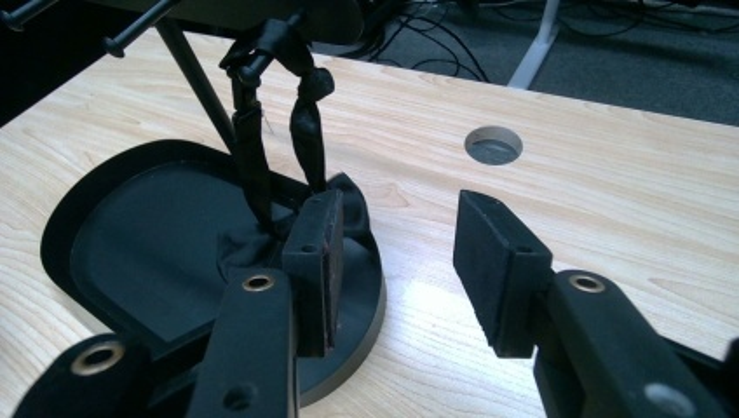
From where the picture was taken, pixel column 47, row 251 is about 29.8cm away.
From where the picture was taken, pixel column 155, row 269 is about 30.1cm away.
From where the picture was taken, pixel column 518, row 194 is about 30.2cm away.
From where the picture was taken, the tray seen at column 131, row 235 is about 32.5cm away.
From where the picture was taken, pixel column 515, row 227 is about 8.3cm away.
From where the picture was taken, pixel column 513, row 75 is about 135.9cm away.
